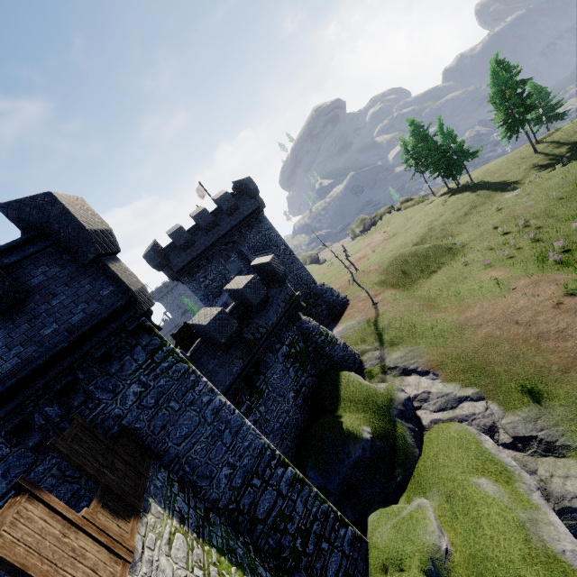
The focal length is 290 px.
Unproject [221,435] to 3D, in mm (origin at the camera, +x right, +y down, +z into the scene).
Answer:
(-2066, 4507, 8875)

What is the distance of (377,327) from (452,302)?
5.60 metres

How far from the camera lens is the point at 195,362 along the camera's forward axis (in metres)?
13.7

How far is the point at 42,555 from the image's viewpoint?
3.75 metres

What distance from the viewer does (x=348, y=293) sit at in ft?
103

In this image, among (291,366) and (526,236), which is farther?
(526,236)

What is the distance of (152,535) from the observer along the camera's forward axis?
553 centimetres

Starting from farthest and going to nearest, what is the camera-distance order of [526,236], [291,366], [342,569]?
[526,236]
[291,366]
[342,569]

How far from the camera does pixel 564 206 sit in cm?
2345

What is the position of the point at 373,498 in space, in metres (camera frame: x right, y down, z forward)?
(4.02, 9.88, 13.60)

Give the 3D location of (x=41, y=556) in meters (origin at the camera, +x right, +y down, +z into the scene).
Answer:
(-3.18, 3.45, 3.71)

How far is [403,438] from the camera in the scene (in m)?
13.8

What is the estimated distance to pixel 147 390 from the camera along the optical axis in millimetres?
7945

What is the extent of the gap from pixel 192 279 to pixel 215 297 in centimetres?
255

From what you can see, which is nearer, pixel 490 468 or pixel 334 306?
pixel 490 468

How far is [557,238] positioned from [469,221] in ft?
38.2

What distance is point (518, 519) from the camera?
26.8 feet

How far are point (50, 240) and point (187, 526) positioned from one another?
7517mm

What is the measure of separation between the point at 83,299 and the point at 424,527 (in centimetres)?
1266

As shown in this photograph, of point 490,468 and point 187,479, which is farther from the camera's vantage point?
point 490,468

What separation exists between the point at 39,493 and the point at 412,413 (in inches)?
591

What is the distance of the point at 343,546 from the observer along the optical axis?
34.3ft

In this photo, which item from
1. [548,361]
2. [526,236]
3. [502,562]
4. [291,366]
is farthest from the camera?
[526,236]
